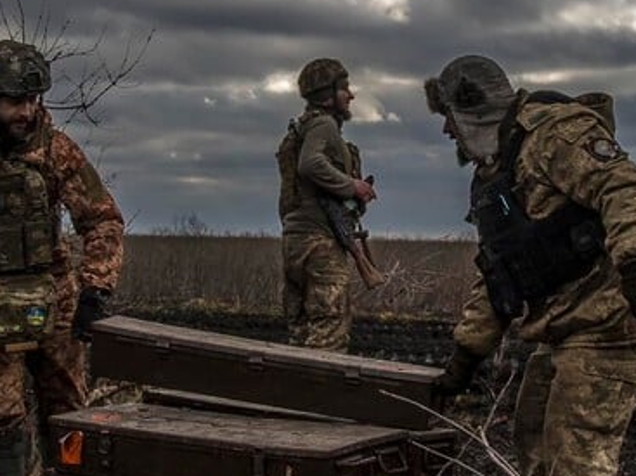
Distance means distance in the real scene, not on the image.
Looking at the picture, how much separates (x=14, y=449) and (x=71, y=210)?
3.66ft

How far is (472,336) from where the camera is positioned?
5570 mm

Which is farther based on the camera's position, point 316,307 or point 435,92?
point 316,307

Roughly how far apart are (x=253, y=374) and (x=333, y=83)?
387cm

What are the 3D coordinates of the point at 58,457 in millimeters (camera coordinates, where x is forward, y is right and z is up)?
(5734, -1054, -894)

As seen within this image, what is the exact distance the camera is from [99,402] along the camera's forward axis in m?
8.32

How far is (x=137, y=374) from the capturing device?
5.97 meters

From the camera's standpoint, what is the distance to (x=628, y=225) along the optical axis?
4.86 meters

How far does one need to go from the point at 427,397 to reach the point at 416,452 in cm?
25

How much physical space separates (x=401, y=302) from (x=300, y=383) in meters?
15.6

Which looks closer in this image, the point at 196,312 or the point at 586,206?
the point at 586,206

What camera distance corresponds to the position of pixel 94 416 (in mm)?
5750

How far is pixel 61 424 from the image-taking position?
5.71m

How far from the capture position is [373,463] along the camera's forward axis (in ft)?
17.2

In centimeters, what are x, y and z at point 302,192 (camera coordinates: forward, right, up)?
(943, -10, 31)

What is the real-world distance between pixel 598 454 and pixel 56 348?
2519mm

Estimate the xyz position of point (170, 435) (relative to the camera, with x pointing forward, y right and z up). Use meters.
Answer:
(5.39, -0.56, -0.76)

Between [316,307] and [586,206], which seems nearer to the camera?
[586,206]

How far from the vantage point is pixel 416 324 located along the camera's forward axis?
689 inches

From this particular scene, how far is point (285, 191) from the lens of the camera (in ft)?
31.4

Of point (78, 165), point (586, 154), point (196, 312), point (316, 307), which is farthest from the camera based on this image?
point (196, 312)

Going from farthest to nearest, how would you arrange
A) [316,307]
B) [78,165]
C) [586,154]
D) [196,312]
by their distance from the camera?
1. [196,312]
2. [316,307]
3. [78,165]
4. [586,154]

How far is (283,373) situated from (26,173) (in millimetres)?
1471
